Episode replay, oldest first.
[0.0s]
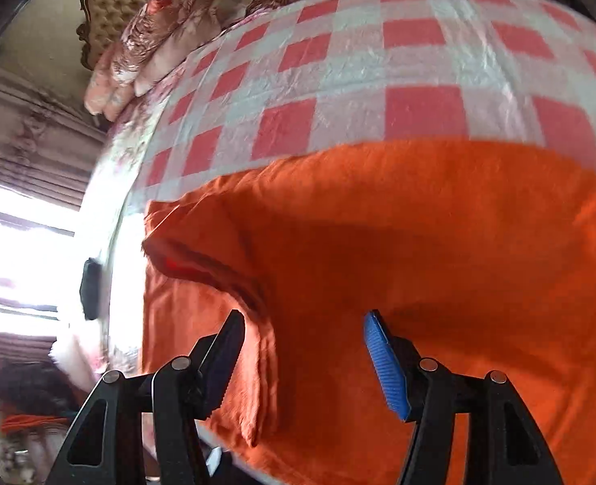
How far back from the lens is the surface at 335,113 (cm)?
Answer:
19.0 cm
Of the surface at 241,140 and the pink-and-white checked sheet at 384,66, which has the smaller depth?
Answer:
the pink-and-white checked sheet at 384,66
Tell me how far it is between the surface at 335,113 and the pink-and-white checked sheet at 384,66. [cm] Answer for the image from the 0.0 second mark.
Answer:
7.1 cm
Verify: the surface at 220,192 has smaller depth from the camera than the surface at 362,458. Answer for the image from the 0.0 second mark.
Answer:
no
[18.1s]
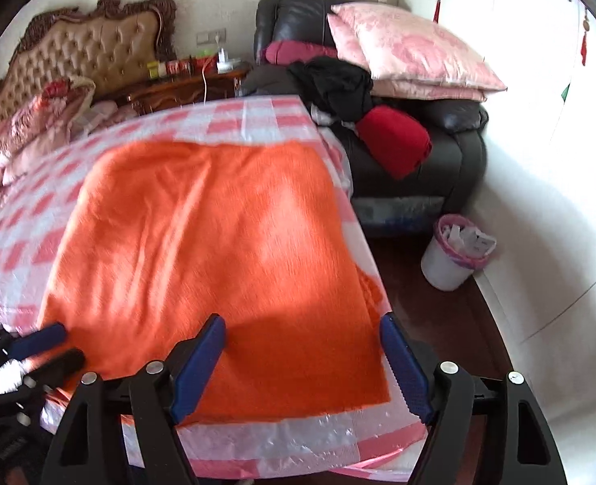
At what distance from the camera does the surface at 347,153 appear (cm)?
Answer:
63.8 cm
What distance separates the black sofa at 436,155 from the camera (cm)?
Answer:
66.2 cm
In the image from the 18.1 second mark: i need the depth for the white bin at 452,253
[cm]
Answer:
70.7 cm
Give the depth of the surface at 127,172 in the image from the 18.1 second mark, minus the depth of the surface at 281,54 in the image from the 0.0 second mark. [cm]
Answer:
-6.4 cm
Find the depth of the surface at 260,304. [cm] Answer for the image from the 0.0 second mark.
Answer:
16.4 cm
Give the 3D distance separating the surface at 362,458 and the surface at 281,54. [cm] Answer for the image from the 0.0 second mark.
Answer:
40.7 cm
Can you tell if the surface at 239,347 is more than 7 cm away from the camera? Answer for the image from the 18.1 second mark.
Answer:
yes
